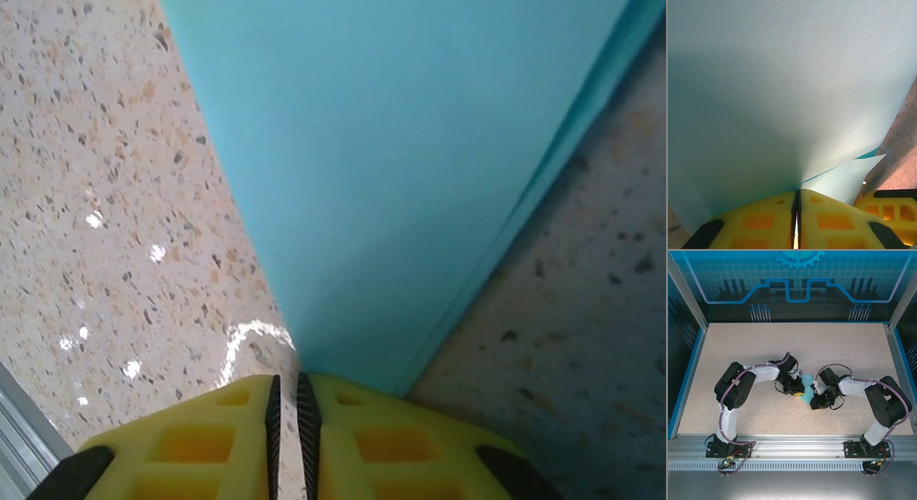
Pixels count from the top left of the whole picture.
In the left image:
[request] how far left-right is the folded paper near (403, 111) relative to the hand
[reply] Right by 0.6 in.
